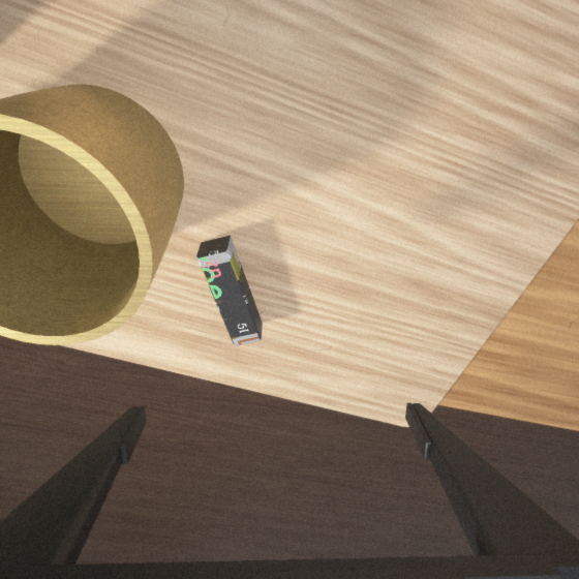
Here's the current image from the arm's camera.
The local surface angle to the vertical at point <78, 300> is 1 deg.
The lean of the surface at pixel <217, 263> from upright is 90 deg.
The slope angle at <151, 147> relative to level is 88 deg.
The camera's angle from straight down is 33 deg.
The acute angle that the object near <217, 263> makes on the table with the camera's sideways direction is 76 deg.
